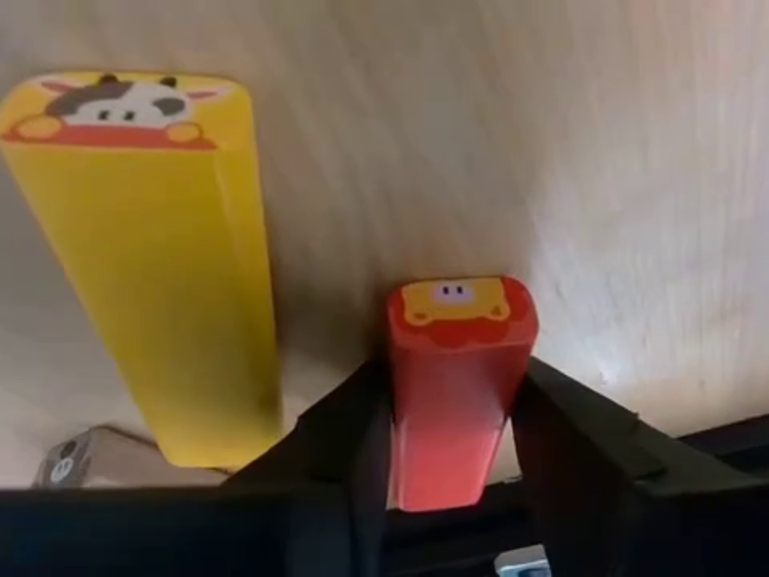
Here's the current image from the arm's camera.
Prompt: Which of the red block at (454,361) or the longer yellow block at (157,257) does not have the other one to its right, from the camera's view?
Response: The red block.

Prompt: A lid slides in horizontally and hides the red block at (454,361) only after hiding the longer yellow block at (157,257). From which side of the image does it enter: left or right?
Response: Left.

